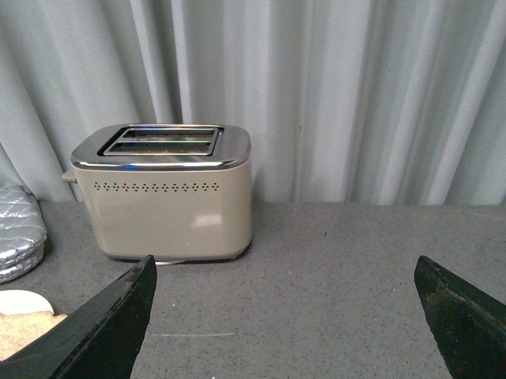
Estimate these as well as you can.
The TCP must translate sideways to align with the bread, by 29.8 cm to the left.
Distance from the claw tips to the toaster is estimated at 34.4 cm.
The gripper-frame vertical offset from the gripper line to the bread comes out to 27.1 cm down.
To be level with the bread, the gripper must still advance 17.3 cm.
